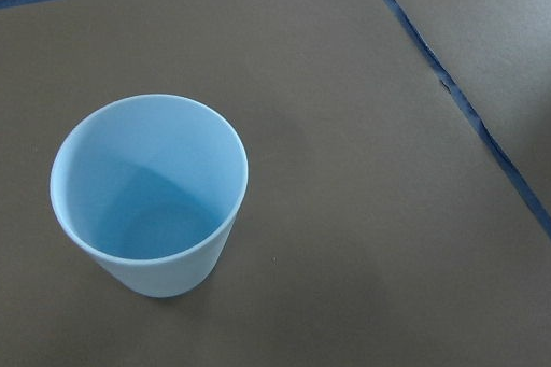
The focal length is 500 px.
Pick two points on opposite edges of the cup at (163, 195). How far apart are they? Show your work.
True size ≈ 7.8 cm
Endpoints: (59, 149), (232, 226)
Size in pixels = √((232 − 59)² + (226 − 149)²) = 189 px
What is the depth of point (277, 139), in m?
0.319
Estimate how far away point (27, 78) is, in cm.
31.4
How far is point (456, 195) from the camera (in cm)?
31.6
